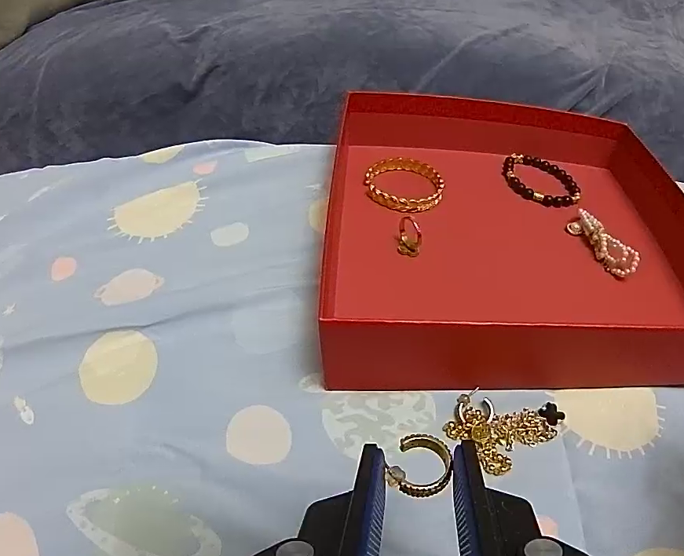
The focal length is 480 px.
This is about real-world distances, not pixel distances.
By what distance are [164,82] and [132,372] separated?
0.67 meters

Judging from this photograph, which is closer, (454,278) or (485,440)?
(485,440)

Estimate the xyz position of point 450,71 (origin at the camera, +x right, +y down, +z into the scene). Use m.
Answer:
(0.163, -0.340, 0.730)

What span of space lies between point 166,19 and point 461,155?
686 millimetres

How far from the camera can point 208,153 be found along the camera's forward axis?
1.243ft

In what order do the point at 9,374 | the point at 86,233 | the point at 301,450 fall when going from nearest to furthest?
the point at 301,450
the point at 9,374
the point at 86,233

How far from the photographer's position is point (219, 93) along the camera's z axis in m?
0.75

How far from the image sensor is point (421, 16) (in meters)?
0.74

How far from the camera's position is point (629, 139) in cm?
34.6

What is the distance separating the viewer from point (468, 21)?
74.8 cm

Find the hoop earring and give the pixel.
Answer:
(422,466)

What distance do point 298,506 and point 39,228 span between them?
0.28 metres

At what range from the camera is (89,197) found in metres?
0.34

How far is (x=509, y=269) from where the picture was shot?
286 mm

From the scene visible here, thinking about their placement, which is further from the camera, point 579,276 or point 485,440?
point 579,276

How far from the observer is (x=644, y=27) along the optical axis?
2.859 ft

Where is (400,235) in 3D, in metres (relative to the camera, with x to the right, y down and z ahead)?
(0.036, -0.027, 0.307)

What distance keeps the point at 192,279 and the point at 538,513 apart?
0.724 feet
